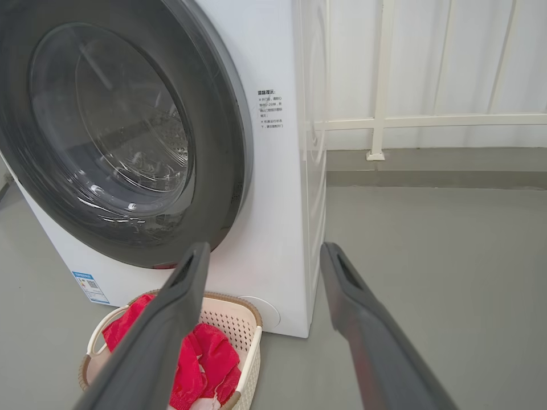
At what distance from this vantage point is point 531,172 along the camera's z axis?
0.979 metres

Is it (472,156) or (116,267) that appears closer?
(116,267)

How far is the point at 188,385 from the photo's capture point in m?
0.431

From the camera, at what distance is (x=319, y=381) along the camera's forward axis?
1.652 ft

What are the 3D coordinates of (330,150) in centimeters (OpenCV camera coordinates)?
(24.6, -23.9, 125.7)

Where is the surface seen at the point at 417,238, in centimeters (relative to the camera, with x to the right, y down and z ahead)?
(41.0, 9.7, 83.5)

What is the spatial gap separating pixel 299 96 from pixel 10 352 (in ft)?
2.856

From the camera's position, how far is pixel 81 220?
479mm

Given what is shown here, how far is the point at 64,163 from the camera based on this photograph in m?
0.472

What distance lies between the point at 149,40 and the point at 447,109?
1130 millimetres

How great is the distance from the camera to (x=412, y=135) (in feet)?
3.987

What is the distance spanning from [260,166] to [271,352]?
0.386 m

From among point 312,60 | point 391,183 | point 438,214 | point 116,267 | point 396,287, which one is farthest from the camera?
point 391,183

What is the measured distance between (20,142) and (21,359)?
519 millimetres

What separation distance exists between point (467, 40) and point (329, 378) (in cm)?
113.3

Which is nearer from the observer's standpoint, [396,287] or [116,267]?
[116,267]

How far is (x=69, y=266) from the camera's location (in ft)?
2.084

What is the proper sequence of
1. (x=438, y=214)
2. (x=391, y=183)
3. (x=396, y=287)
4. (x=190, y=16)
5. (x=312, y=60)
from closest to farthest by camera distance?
(x=190, y=16) < (x=312, y=60) < (x=396, y=287) < (x=438, y=214) < (x=391, y=183)

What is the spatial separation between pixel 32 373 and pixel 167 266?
1.442 feet

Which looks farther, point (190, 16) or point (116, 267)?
point (116, 267)

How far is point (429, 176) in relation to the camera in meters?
1.077

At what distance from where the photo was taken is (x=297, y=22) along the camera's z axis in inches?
12.14

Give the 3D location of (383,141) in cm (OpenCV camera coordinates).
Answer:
(47.4, -27.4, 125.5)
